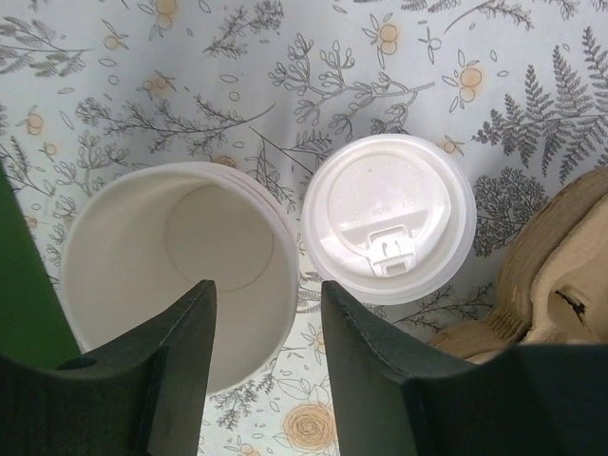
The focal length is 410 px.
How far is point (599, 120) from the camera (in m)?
0.25
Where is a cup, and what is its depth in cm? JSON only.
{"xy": [183, 223], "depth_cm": 22.5}
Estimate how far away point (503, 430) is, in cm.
3.6
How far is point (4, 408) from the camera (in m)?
0.04
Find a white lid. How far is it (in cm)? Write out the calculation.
Position in the image: (390, 203)
Opposite edges: (302, 219), (475, 219)
Apparent size = 475 − 302 = 173 px
Actual size ≈ 9.7 cm
Distance = focal length × actual size ÷ apparent size = 410 × 9.7 ÷ 173 = 23.0 cm
